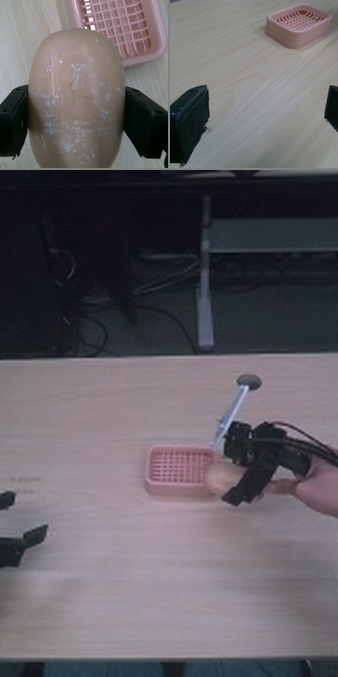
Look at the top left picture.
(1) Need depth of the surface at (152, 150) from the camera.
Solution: Its depth is about 0.08 m.
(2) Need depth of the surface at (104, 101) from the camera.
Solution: Its depth is about 0.08 m.
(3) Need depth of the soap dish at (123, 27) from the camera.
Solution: Its depth is about 0.18 m.
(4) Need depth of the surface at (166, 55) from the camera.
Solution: Its depth is about 0.20 m.
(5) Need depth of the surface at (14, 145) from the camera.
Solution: Its depth is about 0.06 m.
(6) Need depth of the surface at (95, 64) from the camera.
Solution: Its depth is about 0.07 m.
